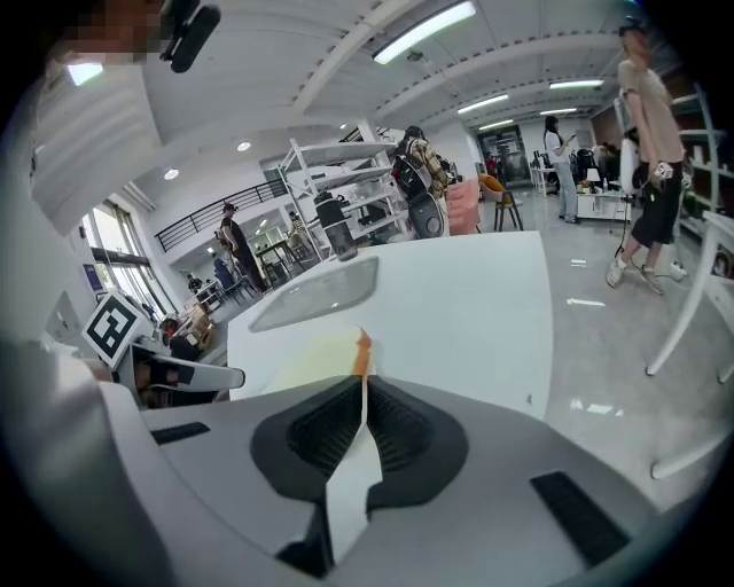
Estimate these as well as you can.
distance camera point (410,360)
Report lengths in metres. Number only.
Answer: 0.174
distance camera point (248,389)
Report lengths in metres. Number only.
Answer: 0.220
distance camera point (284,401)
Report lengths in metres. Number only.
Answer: 0.067
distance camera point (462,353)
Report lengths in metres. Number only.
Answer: 0.155
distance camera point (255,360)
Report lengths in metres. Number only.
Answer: 0.283
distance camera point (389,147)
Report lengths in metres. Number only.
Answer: 2.678
